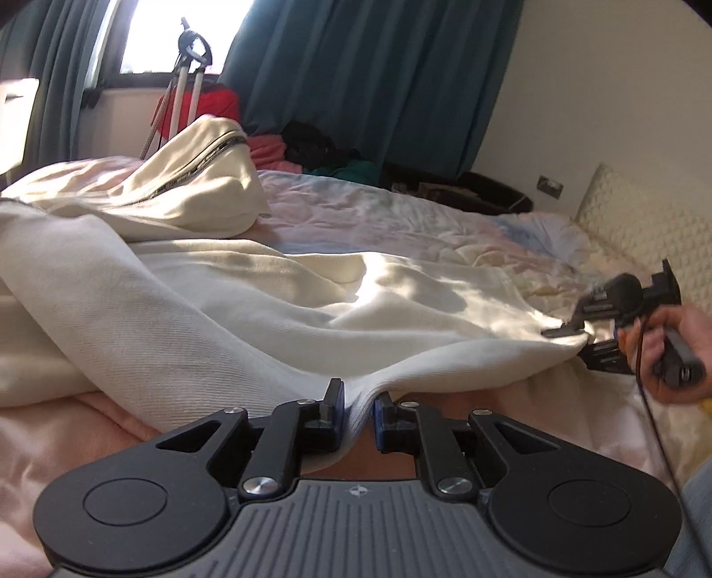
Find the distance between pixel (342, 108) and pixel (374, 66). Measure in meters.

0.29 m

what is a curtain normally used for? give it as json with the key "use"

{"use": "covering a window to block light and give privacy"}

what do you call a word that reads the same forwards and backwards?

a word that reads the same both ways is called a palindrome.

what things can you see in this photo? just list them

bed, cream garment, curtains, window, tripod-like stand, grippers, a hand

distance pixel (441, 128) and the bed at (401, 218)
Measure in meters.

1.38 m

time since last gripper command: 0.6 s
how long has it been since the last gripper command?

0.6 s

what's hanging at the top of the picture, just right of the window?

a dark blue-teal curtain

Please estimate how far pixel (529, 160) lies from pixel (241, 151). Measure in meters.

1.68 m

